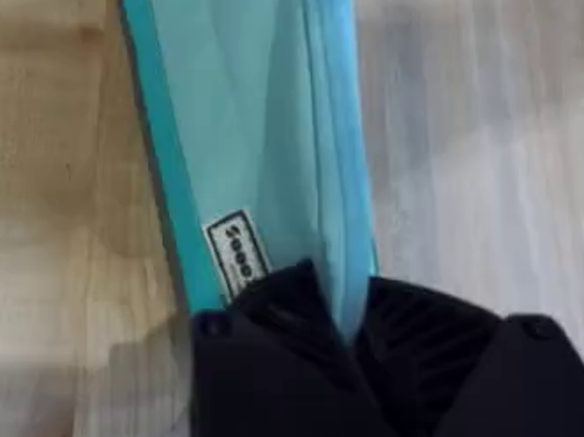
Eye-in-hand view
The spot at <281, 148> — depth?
203 millimeters.
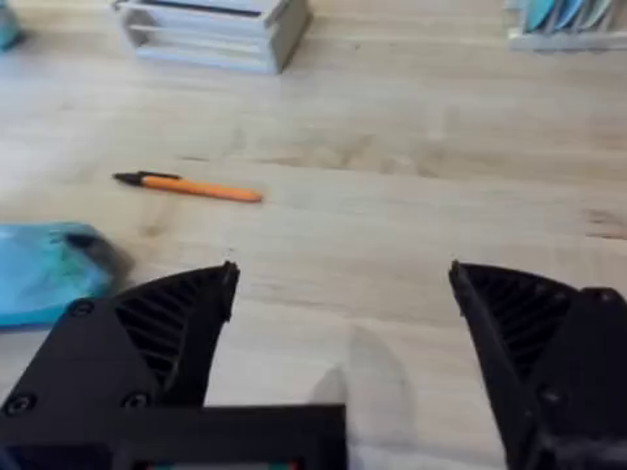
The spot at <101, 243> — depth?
383 millimeters.
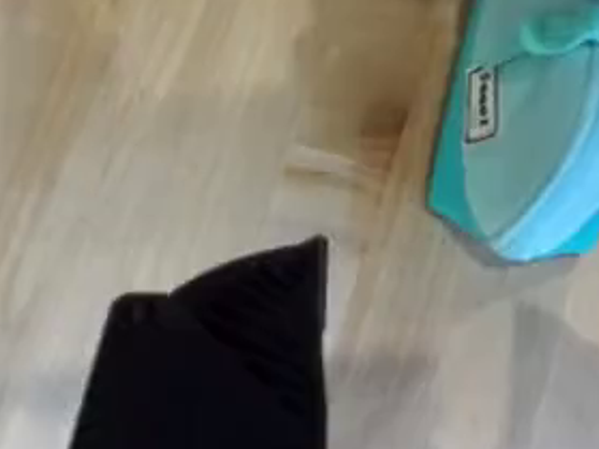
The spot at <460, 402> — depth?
329 millimeters.
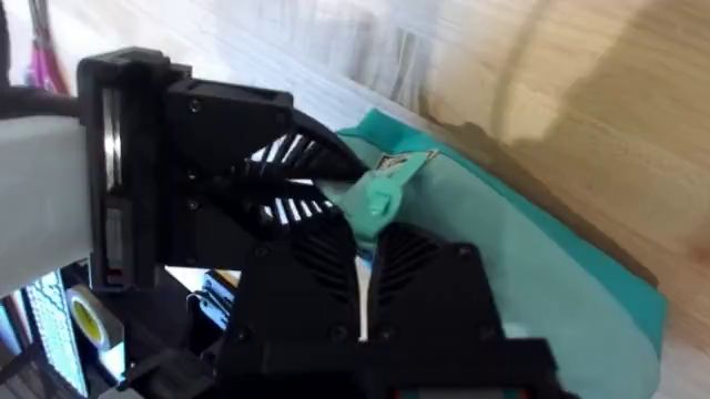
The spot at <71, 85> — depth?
500 millimeters.
